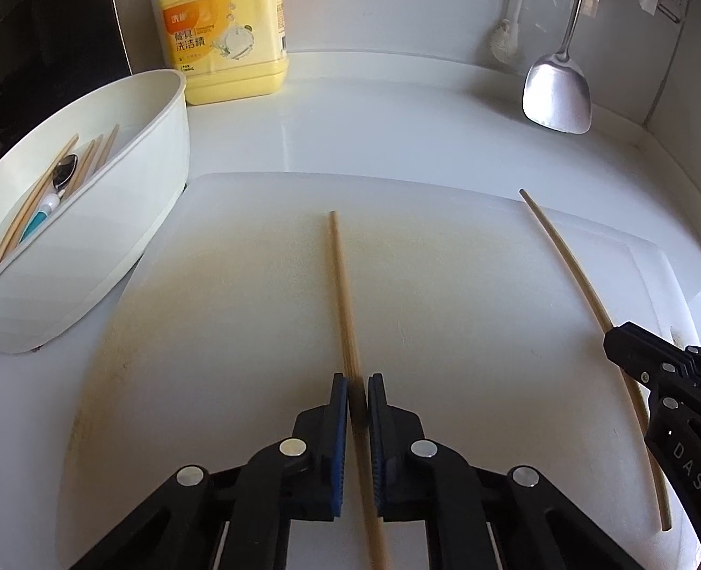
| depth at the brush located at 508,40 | 28.2 cm |
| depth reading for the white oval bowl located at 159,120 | 14.3 cm |
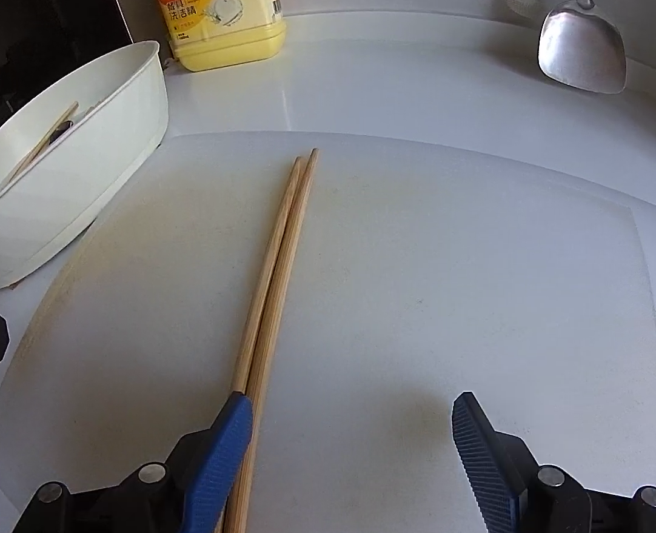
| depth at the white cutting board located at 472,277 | 14.9 cm |
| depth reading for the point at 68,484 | 11.4 cm |
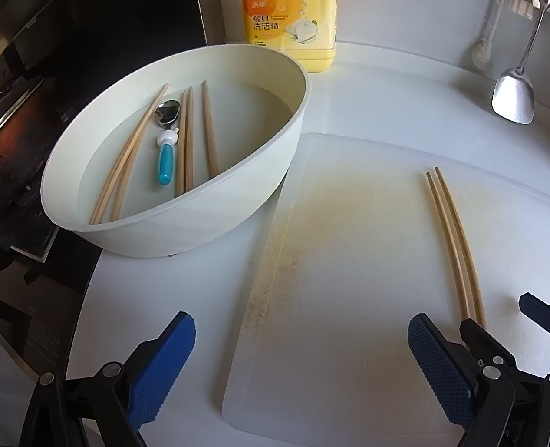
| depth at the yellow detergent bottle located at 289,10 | 28.0 cm |
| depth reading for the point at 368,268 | 18.0 cm |
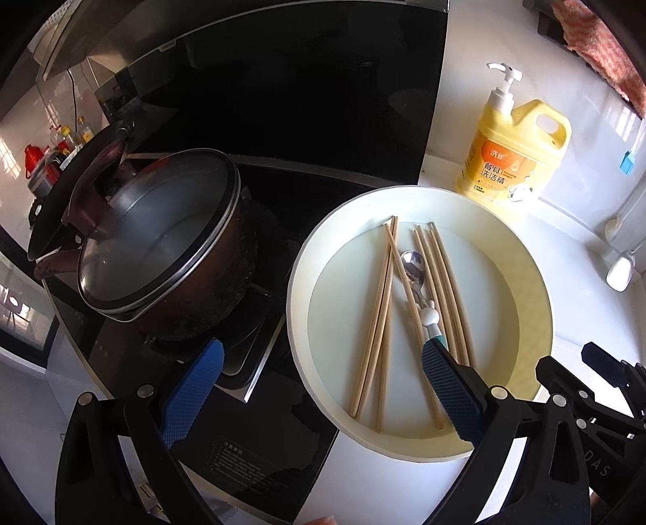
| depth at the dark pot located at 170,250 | 26.0 cm |
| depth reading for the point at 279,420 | 22.5 cm |
